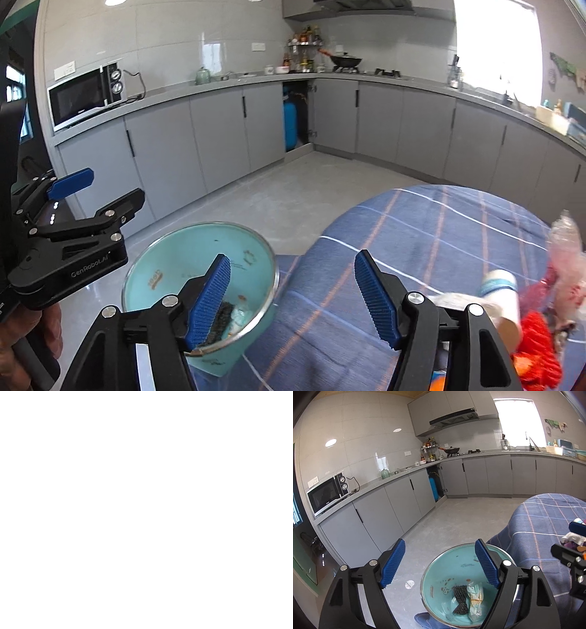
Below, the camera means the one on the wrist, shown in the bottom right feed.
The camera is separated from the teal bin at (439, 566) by 282 millimetres.
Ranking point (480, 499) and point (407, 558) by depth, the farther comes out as point (480, 499).
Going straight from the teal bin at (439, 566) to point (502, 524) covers 1141 millimetres.
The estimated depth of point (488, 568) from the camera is 76 millimetres.
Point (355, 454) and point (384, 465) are 556 millimetres apart.
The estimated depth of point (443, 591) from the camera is 297 millimetres.
